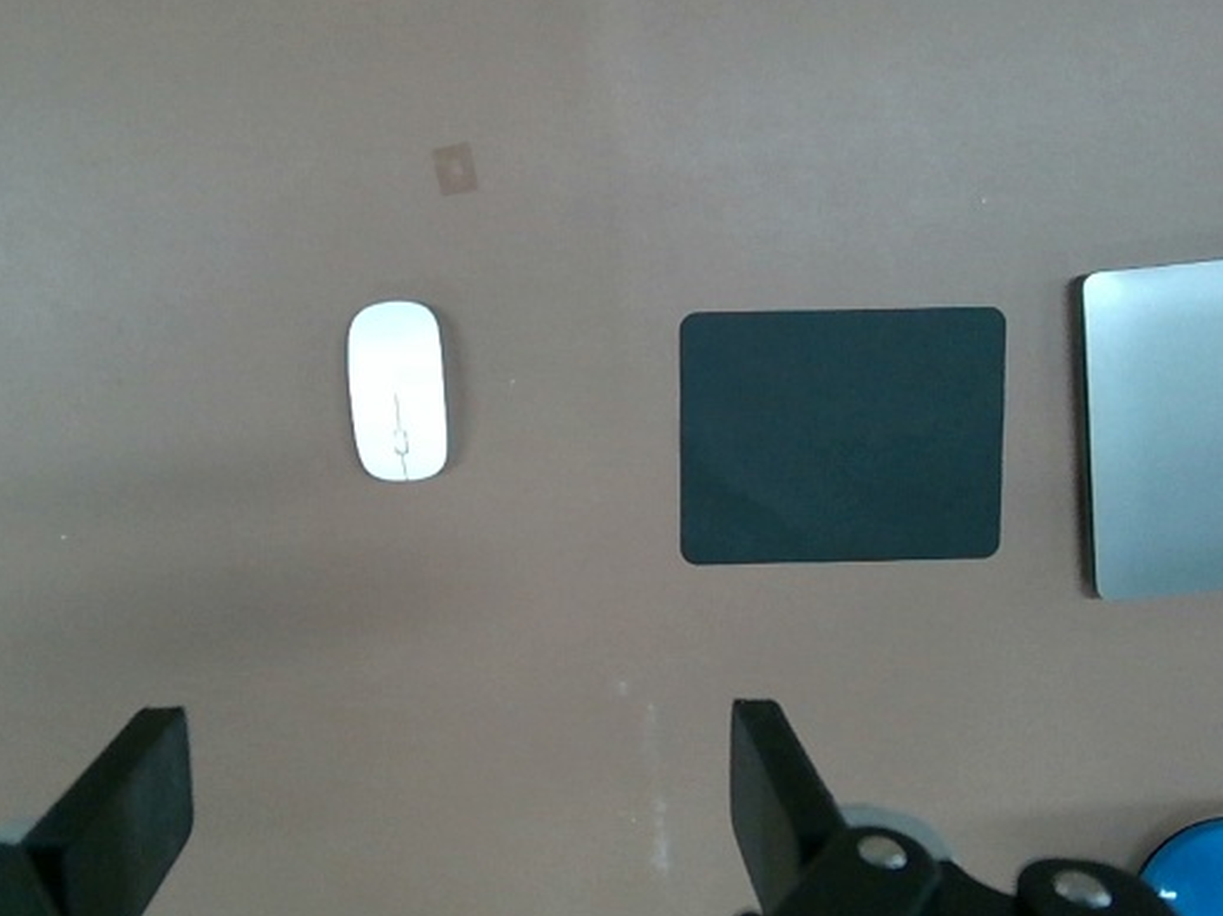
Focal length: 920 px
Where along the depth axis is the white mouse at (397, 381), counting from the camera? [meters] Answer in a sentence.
The estimated depth of the white mouse at (397, 381) from the camera is 0.569 meters.

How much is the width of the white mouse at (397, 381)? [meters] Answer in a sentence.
The real-world width of the white mouse at (397, 381) is close to 0.059 meters.

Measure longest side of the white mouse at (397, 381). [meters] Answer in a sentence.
Based on the photo, the length of the white mouse at (397, 381) is estimated at 0.112 meters.

